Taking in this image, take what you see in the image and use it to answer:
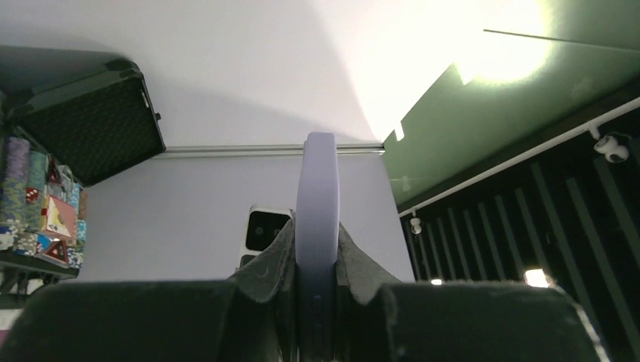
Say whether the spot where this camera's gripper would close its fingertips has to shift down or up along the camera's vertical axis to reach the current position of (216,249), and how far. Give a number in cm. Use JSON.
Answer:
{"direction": "down", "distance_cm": 15.9}

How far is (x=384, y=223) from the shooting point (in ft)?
3.461

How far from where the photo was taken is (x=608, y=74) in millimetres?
1354

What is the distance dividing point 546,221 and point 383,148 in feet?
4.346

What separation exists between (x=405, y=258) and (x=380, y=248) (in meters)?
0.092

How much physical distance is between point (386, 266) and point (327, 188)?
3.134 ft

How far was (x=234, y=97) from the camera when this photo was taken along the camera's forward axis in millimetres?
758

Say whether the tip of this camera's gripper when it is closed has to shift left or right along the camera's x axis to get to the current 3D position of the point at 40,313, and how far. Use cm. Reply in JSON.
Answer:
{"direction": "left", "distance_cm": 2.6}

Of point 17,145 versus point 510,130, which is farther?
point 510,130

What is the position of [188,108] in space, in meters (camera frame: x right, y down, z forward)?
(-0.314, -0.180, 0.761)

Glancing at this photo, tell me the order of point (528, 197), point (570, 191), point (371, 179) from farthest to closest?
point (528, 197)
point (570, 191)
point (371, 179)

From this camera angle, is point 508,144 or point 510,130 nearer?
point 510,130

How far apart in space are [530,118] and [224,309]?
1977mm

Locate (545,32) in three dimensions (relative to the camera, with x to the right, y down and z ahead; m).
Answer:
(0.814, -0.555, 1.166)

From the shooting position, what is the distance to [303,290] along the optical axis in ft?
0.300

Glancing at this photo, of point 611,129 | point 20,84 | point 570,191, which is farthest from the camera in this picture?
point 570,191

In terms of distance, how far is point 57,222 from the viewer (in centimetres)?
58.5

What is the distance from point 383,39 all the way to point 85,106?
581 millimetres

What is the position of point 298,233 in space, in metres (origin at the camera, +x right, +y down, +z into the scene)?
(-0.007, 0.014, 0.094)

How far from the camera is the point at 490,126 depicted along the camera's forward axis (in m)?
1.695

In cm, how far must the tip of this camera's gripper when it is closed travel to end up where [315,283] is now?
5.9

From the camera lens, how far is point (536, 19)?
110.8cm

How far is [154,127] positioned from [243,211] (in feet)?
1.079

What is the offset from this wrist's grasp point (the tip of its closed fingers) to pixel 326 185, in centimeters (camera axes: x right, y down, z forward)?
(0.4, -1.8, -4.8)

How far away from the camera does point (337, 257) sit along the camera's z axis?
95 mm

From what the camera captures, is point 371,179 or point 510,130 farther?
point 510,130

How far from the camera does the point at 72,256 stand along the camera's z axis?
26.03 inches
